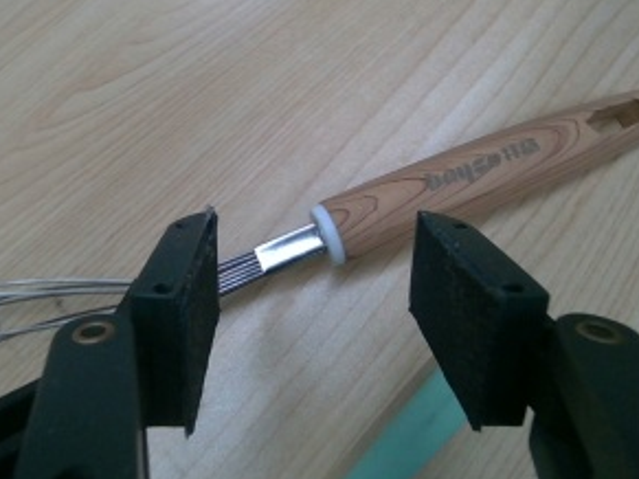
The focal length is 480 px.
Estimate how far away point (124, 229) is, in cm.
17.6
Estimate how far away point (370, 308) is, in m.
0.156
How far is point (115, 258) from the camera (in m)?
0.173
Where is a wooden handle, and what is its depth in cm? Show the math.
Position in the image: (457, 183)
Endpoints: (485, 137), (509, 199)
Size in the image = sqrt((509 - 485)^2 + (199 - 137)^2) = 66 px
Actual size ≈ 2.1 cm
Distance = focal length * actual size / size in the image = 480 * 2.1 / 66 = 15.3 cm
